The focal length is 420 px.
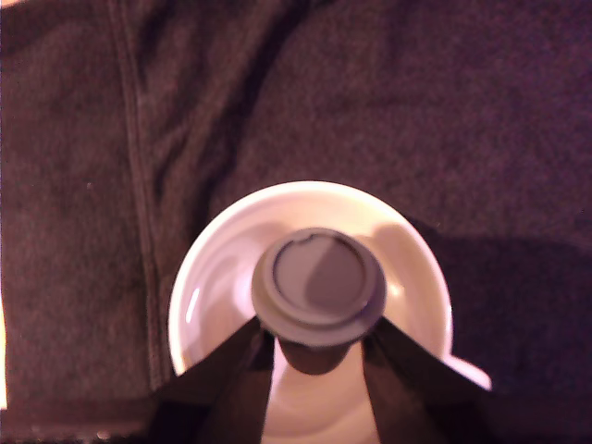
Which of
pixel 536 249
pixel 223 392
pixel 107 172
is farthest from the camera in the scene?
pixel 536 249

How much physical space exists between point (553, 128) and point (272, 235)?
0.196 metres

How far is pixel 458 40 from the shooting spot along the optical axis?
0.253 metres

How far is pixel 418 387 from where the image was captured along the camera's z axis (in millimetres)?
80

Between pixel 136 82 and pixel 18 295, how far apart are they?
11.3 centimetres

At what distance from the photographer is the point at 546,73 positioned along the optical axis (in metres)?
0.255

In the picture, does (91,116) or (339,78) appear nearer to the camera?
(91,116)

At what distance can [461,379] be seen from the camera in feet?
0.270

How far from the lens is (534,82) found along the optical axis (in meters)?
0.252

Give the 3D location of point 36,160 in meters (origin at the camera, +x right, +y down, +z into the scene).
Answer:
(-0.123, -0.031, 0.197)

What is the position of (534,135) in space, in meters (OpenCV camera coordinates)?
(0.135, -0.052, 0.241)

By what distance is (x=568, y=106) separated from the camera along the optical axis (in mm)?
250

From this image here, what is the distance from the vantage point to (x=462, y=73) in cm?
24.6

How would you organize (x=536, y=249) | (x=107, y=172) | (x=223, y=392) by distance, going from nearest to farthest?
(x=223, y=392), (x=107, y=172), (x=536, y=249)

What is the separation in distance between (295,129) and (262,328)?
0.136 meters

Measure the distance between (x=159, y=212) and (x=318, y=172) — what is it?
0.267ft

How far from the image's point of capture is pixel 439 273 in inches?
5.12

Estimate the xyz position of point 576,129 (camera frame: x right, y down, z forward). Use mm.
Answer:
(163, -57, 247)

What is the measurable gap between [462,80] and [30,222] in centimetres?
23.8

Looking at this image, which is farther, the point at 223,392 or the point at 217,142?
the point at 217,142

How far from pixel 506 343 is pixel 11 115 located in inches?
10.40

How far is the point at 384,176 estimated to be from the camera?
221mm

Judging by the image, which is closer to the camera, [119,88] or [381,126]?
[119,88]
